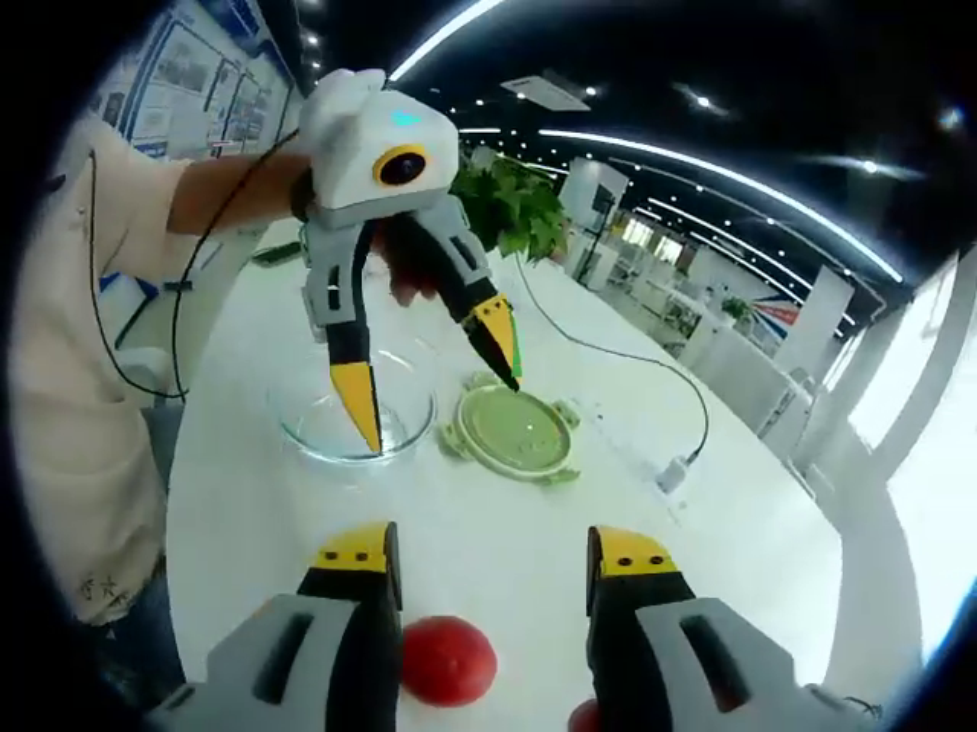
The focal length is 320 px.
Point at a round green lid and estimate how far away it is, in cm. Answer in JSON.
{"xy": [516, 427], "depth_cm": 42.7}
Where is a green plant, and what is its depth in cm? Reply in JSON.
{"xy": [513, 209], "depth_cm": 57.9}
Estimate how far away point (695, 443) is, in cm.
57.7
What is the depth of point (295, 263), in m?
0.597
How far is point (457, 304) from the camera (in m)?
0.195
